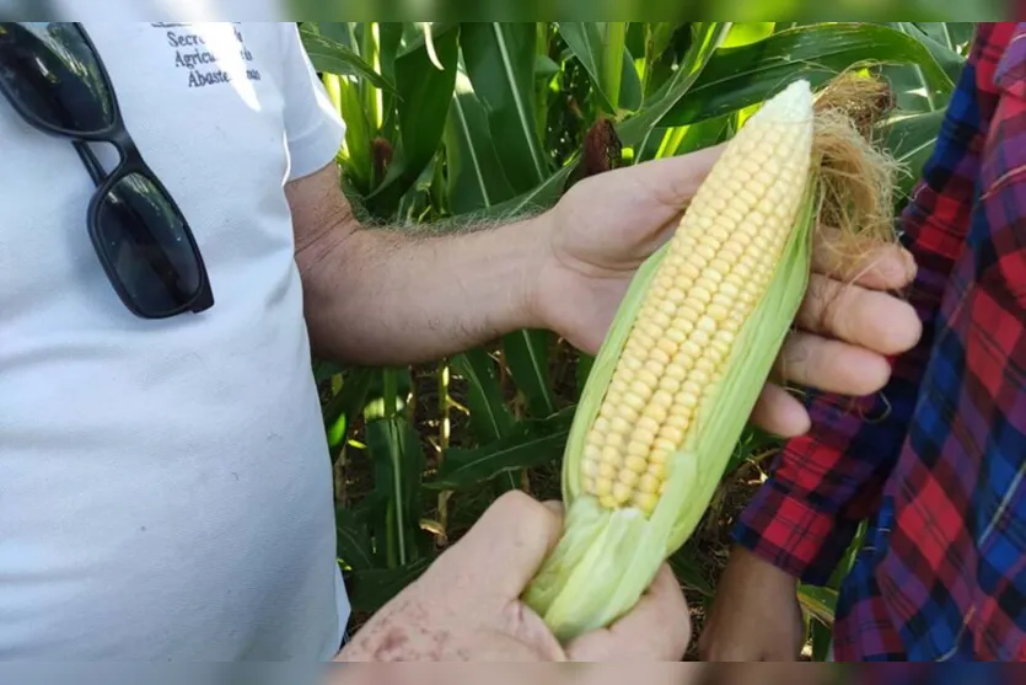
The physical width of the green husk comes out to 0.068 meters.
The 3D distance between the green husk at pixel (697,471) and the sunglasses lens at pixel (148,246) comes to 0.258 meters.
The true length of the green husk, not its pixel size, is 0.228 meters.
